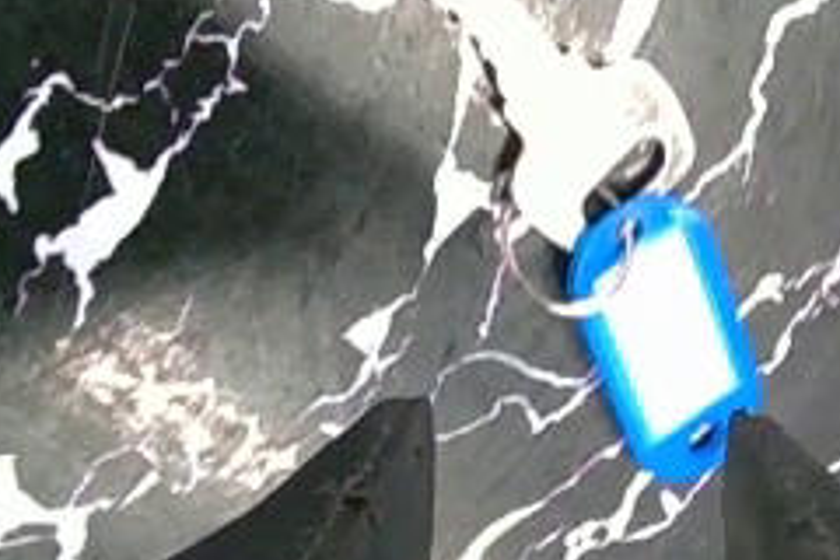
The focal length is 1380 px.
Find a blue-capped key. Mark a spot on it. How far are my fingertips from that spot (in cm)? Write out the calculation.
Where the fingertips would meet: pixel (573, 445), depth ≈ 14.9 cm
Blue-capped key: pixel (666, 334), depth ≈ 19.1 cm
Ahead = object depth − fingertip depth = 19.1 − 14.9 = 4.2 cm
Right of the fingertips ≈ 1.2 cm
Down from the fingertips ≈ -1.0 cm
Total distance = √(ahead² + right² + down²) = √(4.2² + 1.2² + (-1.0)²) = 4.5 cm
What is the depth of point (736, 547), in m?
0.132
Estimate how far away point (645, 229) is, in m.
0.183
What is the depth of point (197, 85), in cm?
15.5
